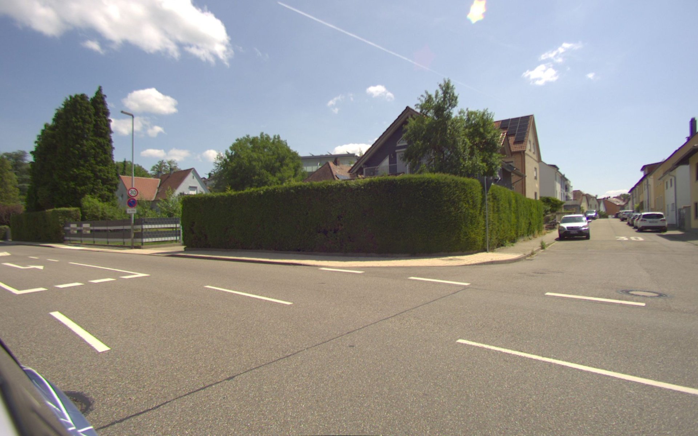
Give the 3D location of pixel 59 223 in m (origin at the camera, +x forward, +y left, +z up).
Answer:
(30.12, 23.57, -0.53)

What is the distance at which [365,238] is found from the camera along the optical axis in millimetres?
13087

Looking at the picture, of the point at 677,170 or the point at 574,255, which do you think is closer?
the point at 574,255

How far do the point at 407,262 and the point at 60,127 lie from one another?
3945cm

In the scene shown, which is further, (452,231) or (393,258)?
(452,231)

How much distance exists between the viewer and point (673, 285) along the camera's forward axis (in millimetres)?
7683

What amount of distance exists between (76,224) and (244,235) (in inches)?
832

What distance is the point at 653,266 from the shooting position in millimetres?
10747

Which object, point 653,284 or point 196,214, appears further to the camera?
point 196,214

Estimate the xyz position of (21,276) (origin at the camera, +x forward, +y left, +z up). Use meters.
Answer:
(11.06, 9.82, -1.77)

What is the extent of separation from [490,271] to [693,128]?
161 ft

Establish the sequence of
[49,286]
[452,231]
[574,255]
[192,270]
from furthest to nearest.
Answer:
[574,255] > [452,231] > [192,270] > [49,286]

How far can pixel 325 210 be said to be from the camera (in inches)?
528

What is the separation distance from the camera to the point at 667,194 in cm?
3887

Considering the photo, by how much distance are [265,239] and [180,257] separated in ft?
13.1

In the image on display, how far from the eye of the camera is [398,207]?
42.7 ft

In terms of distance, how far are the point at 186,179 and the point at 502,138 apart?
146 feet

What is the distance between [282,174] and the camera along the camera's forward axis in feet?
195

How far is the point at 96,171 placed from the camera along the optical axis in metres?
34.2

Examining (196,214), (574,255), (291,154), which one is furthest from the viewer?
(291,154)

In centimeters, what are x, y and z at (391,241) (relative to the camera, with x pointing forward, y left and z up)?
(1301, -172, -86)

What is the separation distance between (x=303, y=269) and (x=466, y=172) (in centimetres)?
997

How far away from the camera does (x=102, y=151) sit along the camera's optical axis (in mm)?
35190
